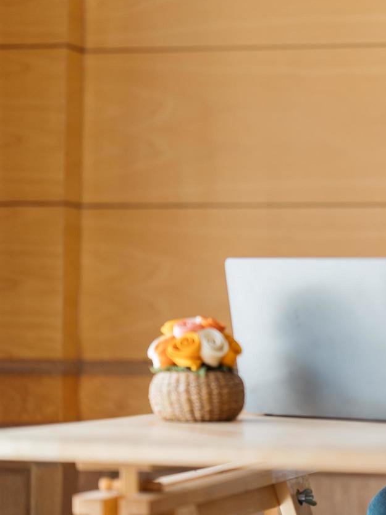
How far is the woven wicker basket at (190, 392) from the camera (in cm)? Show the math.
Opposite edges: (148, 397), (244, 395)
Real size ≈ 11.8 cm
Size in pixels = √((244 − 148)² + (397 − 395)²) = 96 px
Focal length ≈ 2250 px
Depth = focal length × real size / size in pixels = 2250 × 11.8 / 96 = 276.6 cm
